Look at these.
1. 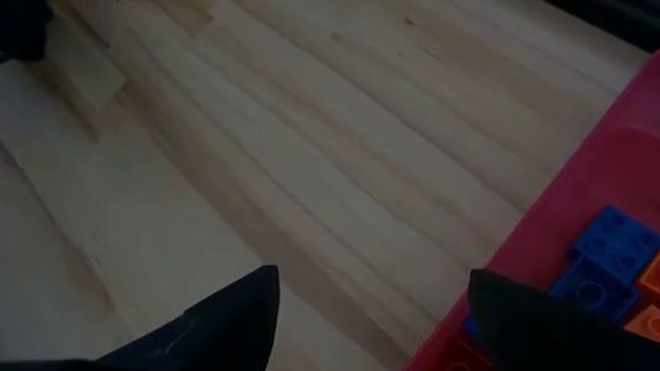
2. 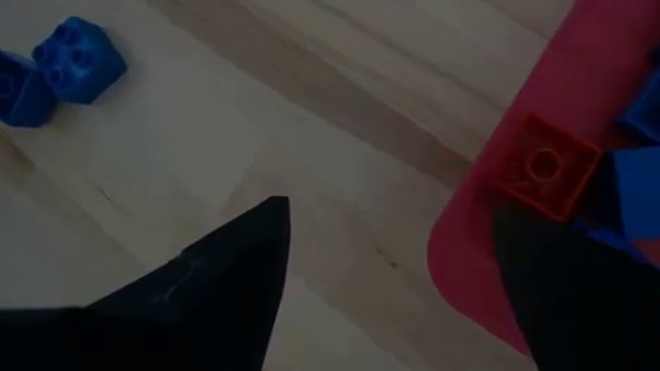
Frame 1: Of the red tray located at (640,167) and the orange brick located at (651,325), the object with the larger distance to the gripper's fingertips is the red tray.
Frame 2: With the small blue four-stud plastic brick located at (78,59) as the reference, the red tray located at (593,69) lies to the right in the picture.
